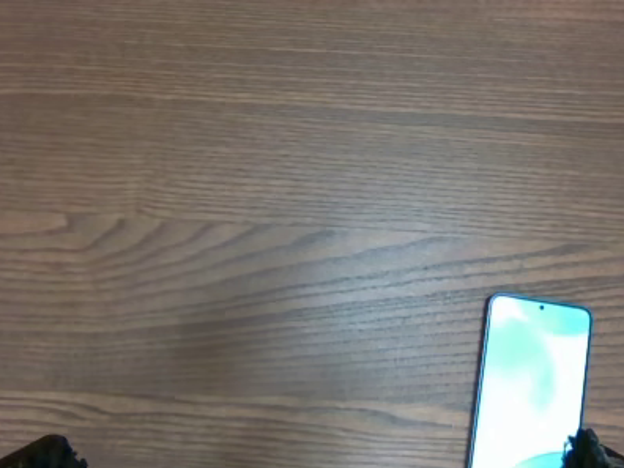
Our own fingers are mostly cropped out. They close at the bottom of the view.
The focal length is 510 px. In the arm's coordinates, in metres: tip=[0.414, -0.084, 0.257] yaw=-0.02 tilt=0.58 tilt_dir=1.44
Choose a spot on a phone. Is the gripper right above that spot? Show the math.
Phone: at (538, 331)
Going straight down, the gripper lands at: (297, 380)
Error right in the image ≈ 0.168 m
Error up in the image ≈ 0.034 m
Image right, in the arm's axes = (cos(yaw), sin(yaw)) = (cos(-0.02), sin(-0.02)) = (1.000, -0.020)
Image up, in the arm's axes = (-sin(yaw), cos(yaw)) = (0.020, 1.000)
Move = error right · image right + error up · image up = 0.168 · (1.000, -0.020) + 0.034 · (0.020, 1.000) = (0.169, 0.031) m
Goal = tip + move = (0.414, -0.084) + (0.169, 0.031) = (0.583, -0.053) m
Distance to move = √(0.169² + 0.031²) = 0.172 m
Lined up (within 0.02 m)? 0.172 ≥ 0.02, so no
